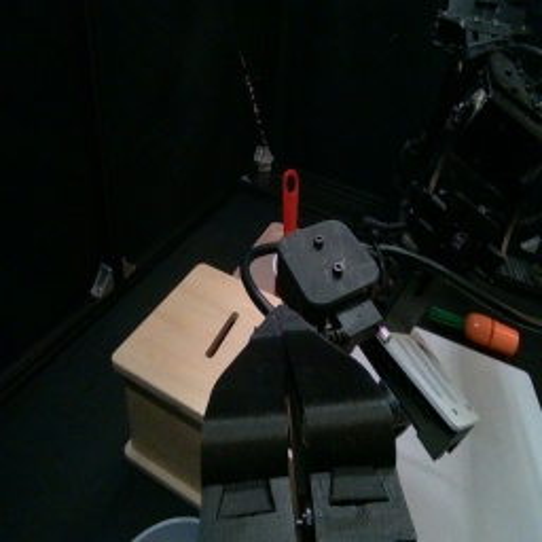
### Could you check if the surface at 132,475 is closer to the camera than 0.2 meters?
nope

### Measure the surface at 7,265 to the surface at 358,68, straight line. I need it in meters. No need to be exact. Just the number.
0.74

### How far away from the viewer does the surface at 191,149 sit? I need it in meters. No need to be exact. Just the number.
0.57

